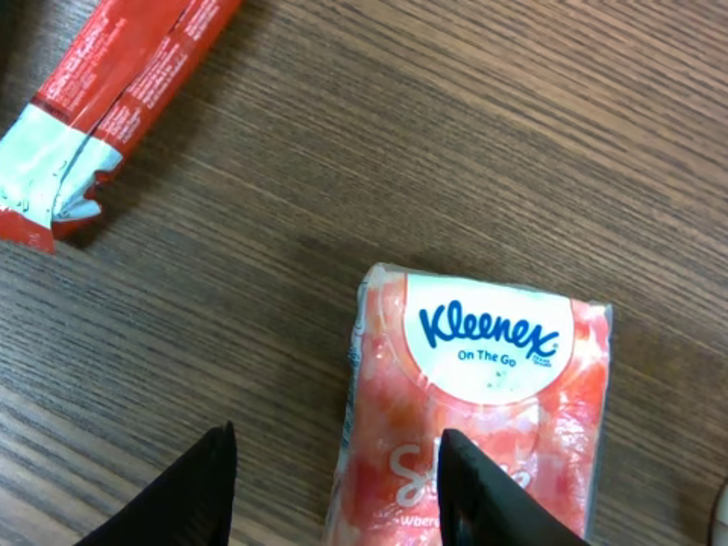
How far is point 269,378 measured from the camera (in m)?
0.126

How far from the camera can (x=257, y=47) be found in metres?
0.130

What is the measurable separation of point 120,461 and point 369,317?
77mm

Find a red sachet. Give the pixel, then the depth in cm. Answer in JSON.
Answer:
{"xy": [100, 106], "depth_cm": 11.0}

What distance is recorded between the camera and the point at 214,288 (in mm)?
126

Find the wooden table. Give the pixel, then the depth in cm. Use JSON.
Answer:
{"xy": [584, 138], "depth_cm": 13.8}

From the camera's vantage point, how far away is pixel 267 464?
0.125 meters

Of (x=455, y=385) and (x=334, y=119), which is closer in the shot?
(x=455, y=385)

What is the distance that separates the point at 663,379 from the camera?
137 mm

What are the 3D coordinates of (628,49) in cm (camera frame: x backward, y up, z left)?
(-14.1, 6.3, -7.4)

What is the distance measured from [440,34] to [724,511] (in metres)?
0.146

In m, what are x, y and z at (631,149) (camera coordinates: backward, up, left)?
(-0.139, 0.034, -0.074)

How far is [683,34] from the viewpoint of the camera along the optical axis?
14.2cm

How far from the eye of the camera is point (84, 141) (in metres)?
0.108

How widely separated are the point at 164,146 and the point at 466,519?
11.1 cm

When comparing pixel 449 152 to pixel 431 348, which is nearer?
pixel 431 348

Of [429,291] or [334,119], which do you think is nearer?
[429,291]

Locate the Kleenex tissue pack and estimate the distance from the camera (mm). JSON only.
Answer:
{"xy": [486, 410], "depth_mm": 102}

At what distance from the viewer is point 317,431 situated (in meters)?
0.127

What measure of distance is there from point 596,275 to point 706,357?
0.038 metres
